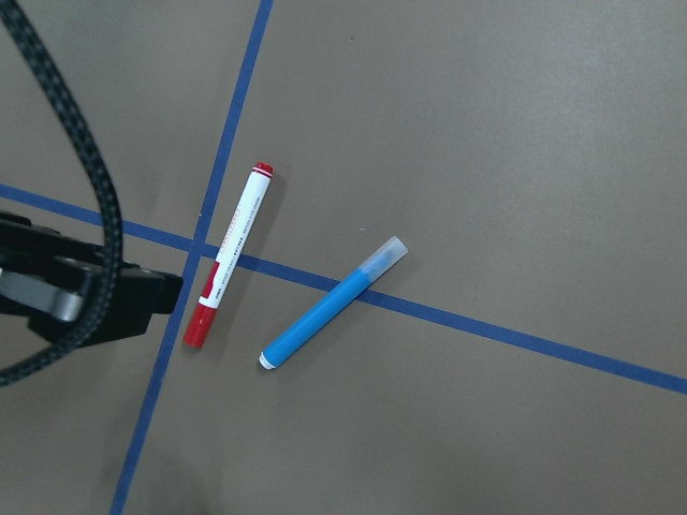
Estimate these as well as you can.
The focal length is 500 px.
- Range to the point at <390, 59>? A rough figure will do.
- I'd estimate 37 cm.
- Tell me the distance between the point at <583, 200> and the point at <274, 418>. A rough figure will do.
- 27 cm or so.
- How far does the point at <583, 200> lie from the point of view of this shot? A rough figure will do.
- Roughly 35 cm.
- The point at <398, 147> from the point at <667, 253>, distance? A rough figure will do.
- Best guess: 20 cm.
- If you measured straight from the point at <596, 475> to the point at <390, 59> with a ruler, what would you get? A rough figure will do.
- The distance is about 33 cm.
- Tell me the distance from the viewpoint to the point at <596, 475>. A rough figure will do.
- Depth: 33 cm.
